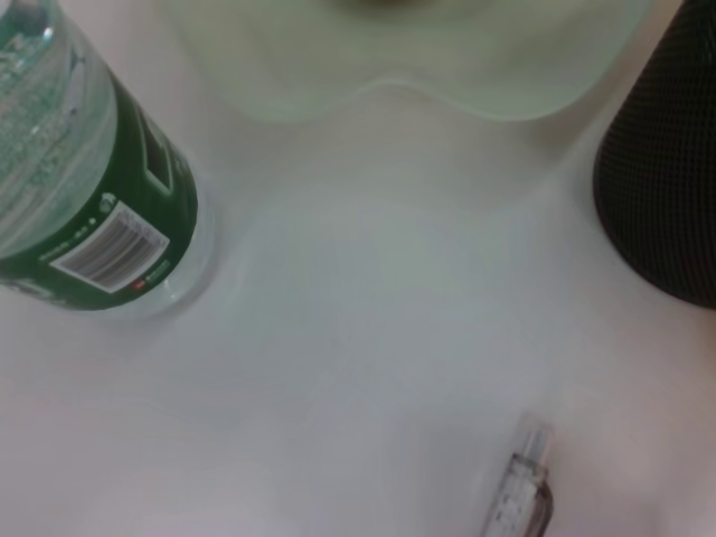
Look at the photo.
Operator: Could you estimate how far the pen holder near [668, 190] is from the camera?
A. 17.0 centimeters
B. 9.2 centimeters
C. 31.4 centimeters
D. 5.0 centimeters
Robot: A
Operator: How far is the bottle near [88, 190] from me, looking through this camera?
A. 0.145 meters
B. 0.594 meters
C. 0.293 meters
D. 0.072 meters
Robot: A
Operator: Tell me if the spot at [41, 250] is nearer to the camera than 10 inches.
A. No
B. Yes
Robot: B
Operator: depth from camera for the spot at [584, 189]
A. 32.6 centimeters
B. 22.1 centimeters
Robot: B
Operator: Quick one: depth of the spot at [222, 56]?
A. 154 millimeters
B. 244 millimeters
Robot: B
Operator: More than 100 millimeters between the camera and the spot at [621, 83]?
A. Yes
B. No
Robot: A
